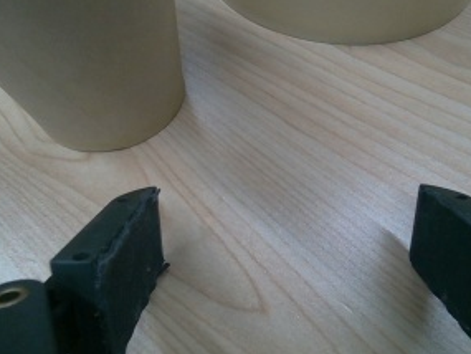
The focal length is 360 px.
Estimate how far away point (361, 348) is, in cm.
9.2
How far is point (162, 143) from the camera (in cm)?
12.4
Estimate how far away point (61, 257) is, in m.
0.061
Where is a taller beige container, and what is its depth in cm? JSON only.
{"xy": [329, 12], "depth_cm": 13.6}
